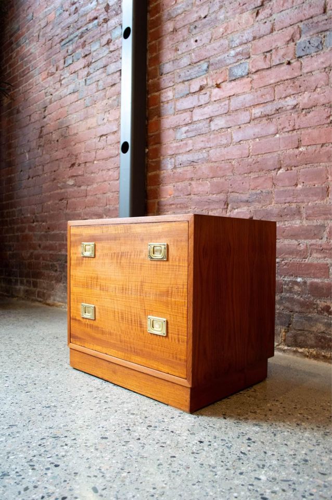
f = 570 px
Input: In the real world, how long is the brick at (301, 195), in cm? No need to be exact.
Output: 20 cm or so.
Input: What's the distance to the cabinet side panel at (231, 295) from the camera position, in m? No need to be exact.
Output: 1.72 m or so.
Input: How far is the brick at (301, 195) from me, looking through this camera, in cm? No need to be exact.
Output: The brick at (301, 195) sits about 213 cm away.
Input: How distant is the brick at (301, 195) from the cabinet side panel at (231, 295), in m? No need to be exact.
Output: 0.62 m
